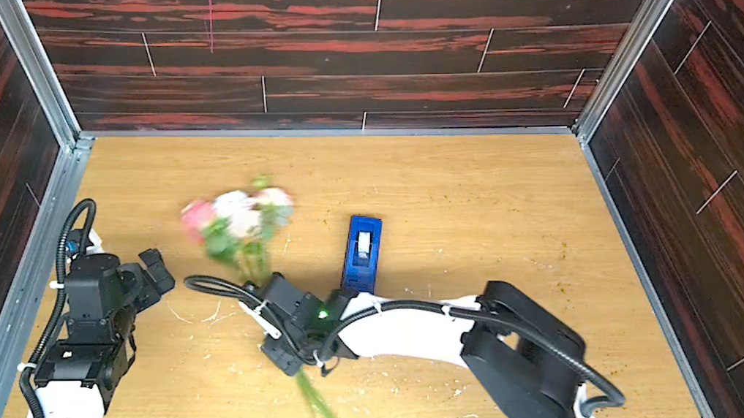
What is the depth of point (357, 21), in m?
1.015
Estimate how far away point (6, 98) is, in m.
1.000
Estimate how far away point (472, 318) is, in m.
0.524
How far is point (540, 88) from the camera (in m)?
1.157
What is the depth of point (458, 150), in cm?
119.0
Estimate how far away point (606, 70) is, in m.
1.109
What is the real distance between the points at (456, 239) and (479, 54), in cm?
37.5
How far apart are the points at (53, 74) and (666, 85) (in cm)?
118.8
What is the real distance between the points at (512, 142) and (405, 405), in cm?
65.6
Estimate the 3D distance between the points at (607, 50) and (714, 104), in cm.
27.0
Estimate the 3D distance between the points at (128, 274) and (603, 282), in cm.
83.6
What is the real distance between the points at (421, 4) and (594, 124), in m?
0.529
